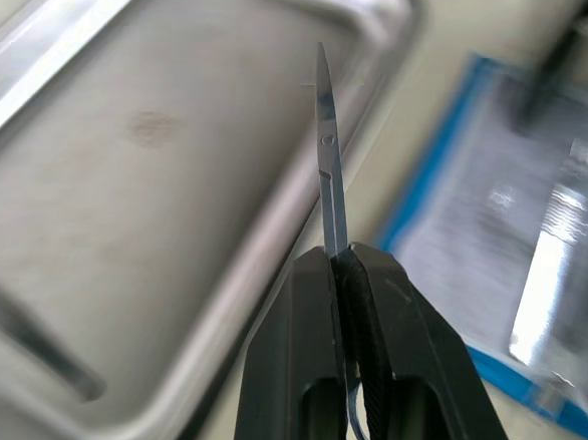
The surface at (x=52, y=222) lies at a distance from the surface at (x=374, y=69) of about 0.20 metres.
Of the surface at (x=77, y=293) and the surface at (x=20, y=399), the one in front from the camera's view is the surface at (x=20, y=399).
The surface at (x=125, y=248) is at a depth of 0.20 metres.
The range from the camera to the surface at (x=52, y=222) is 0.21 metres.
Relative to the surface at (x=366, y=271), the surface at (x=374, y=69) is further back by 0.16 metres.
